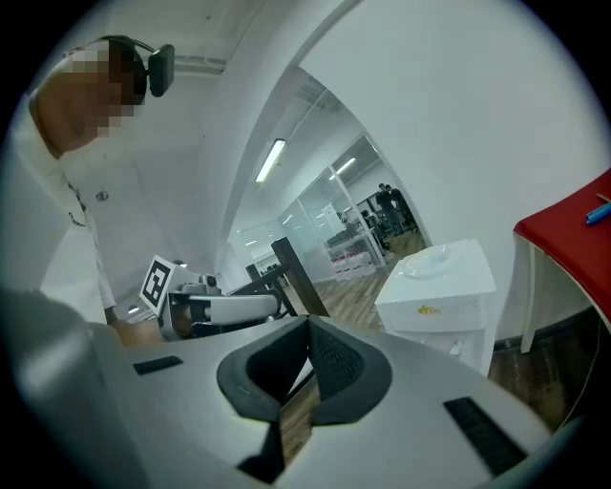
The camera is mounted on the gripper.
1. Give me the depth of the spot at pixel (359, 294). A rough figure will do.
2.2 m.
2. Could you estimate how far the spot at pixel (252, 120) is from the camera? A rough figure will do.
0.9 m.
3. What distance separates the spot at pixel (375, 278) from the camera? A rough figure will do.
2.4 m.
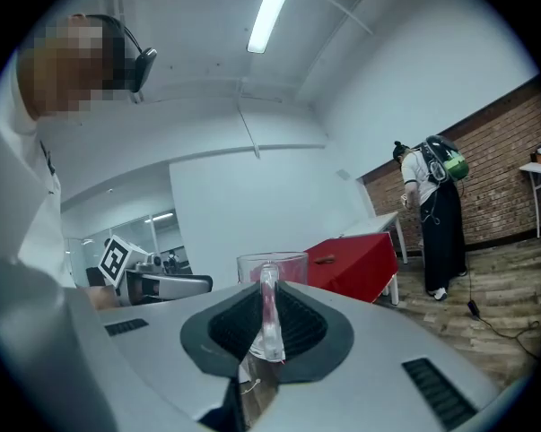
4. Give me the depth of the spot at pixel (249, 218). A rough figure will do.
1.4 m.
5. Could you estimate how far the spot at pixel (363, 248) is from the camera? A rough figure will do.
0.9 m.
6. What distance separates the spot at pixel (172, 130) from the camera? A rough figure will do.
1.3 m.
